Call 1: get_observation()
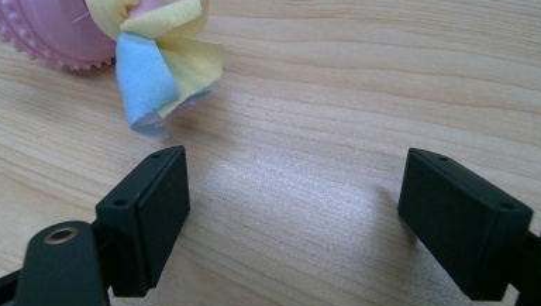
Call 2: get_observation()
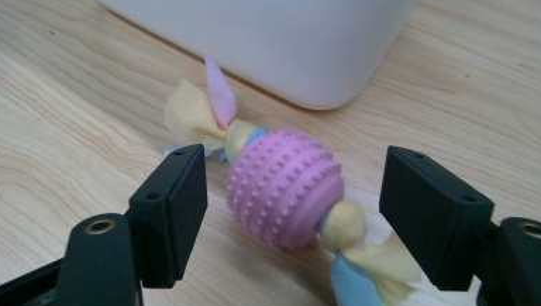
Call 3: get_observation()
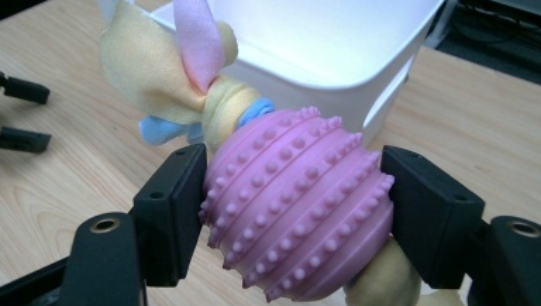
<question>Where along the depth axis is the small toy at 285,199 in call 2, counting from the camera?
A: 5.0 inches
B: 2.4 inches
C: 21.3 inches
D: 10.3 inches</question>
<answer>A</answer>
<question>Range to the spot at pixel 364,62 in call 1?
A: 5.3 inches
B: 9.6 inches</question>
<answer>A</answer>
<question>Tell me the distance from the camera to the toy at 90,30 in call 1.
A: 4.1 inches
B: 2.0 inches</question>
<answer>A</answer>
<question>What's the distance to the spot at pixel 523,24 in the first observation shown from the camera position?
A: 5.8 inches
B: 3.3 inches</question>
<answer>A</answer>
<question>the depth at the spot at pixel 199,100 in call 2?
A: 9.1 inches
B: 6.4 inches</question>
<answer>B</answer>
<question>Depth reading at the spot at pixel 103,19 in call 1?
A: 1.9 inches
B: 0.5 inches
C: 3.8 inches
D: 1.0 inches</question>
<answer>C</answer>
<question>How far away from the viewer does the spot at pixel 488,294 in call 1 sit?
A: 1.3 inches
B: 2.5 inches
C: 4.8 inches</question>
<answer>B</answer>
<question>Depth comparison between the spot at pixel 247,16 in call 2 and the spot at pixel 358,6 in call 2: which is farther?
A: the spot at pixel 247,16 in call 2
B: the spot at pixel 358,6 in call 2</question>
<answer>A</answer>
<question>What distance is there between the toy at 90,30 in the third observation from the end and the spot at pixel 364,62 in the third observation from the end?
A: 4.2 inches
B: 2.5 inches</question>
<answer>A</answer>
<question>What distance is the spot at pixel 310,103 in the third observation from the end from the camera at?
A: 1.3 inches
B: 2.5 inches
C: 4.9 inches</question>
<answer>C</answer>
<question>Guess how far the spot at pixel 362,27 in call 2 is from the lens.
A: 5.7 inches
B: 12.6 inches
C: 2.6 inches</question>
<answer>A</answer>
